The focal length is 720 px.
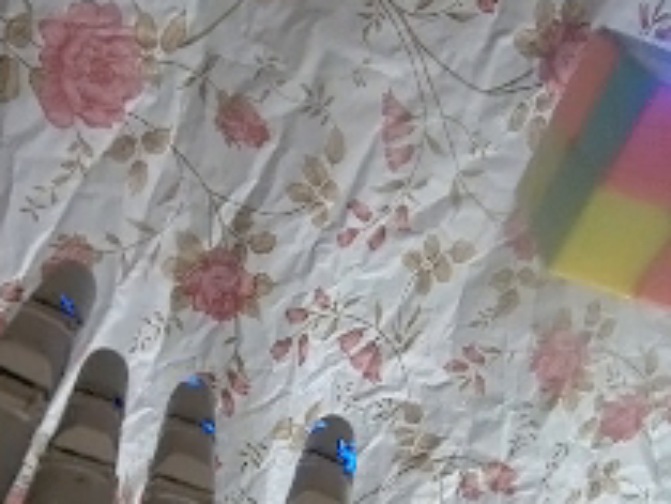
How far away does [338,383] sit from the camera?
63.6cm

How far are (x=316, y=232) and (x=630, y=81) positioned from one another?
41.7 cm

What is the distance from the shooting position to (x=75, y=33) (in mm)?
524

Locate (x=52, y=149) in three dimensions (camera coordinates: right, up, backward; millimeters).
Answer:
(-209, 68, -527)

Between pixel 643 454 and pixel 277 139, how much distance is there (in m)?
0.474

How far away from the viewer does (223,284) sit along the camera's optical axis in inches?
23.20

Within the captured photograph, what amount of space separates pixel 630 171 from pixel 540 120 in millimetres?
481

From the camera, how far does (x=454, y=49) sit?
619 millimetres

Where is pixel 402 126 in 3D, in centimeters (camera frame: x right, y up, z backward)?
(5.0, 8.8, -61.4)

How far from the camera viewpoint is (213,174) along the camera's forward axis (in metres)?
0.578

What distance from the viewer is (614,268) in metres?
0.197

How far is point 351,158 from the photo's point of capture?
1.982 ft

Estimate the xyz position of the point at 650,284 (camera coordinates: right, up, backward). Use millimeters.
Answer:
(80, -9, -197)

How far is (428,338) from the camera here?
657 mm

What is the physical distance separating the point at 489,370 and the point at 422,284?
10.3 centimetres

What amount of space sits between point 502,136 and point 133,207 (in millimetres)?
309

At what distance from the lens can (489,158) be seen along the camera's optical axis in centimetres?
64.4

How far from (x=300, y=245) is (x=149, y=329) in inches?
5.48
